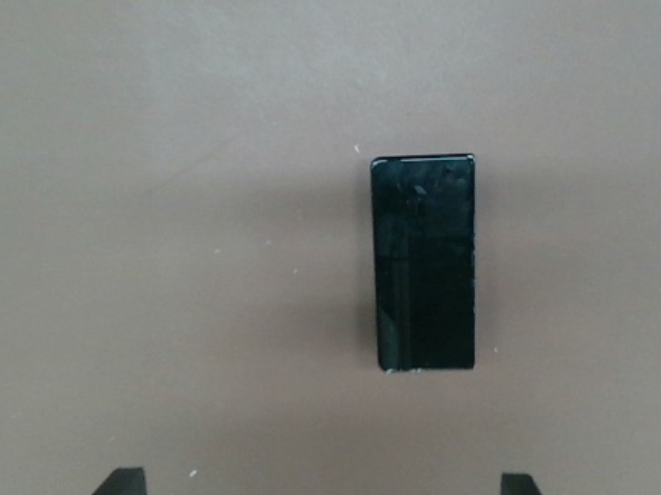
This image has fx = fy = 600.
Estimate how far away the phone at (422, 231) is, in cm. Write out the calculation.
Actual size ≈ 15.6 cm
Edges: (422, 157), (422, 370)
Apparent size = 370 - 157 = 213 px
Depth = focal length · actual size / apparent size = 600 · 15.6 / 213 = 43.9 cm
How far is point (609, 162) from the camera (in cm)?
42.1
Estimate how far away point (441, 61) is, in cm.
40.3
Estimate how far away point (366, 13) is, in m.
0.40
